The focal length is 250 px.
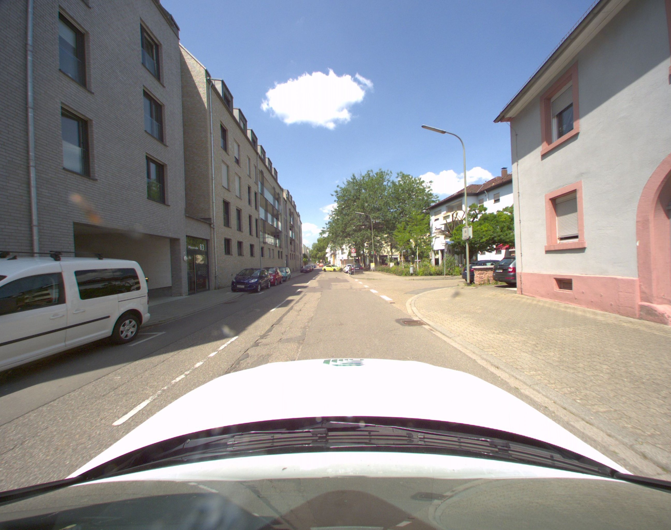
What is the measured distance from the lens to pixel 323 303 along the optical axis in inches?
386

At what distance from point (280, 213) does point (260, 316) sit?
1401 inches

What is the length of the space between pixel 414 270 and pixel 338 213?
73.7 ft

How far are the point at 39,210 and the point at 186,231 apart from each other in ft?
23.4

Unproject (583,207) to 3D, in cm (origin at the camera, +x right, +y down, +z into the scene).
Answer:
(637, -143, 656)

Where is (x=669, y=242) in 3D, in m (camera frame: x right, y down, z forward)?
(6.46, -0.41, 4.93)

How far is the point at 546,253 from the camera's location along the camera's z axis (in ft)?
26.3

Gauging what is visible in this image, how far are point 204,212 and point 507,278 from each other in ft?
58.2

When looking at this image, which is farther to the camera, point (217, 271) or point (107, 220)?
point (217, 271)

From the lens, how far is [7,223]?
20.0ft

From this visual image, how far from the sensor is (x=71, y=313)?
4.34 metres

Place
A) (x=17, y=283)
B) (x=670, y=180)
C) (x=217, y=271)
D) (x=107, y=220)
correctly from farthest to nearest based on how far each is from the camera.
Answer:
(x=217, y=271) > (x=107, y=220) > (x=670, y=180) > (x=17, y=283)

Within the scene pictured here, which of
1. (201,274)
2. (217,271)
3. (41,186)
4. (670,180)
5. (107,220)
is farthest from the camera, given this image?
(217,271)

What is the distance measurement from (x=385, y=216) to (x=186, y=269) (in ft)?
104

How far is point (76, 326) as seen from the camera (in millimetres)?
4427

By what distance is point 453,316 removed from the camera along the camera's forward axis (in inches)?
265

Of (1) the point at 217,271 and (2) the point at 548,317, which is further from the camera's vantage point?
(1) the point at 217,271

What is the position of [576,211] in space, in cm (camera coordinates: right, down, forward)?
(650, -141, 691)

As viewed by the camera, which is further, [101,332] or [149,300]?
[149,300]

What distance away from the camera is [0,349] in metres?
3.48

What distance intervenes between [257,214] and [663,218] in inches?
1092

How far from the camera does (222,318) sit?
25.1 feet

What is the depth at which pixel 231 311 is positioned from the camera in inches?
355
